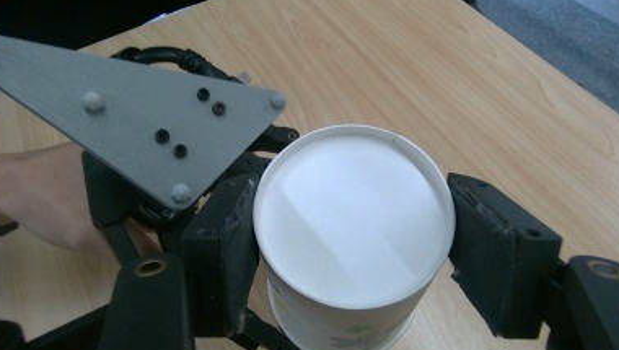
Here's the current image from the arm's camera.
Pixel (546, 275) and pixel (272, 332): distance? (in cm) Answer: 13 cm.
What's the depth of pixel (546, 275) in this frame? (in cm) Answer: 7 cm.
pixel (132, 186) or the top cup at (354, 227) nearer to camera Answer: The top cup at (354, 227).
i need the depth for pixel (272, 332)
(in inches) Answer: 7 in.
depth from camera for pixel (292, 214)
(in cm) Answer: 9 cm.
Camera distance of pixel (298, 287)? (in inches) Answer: 3 in.
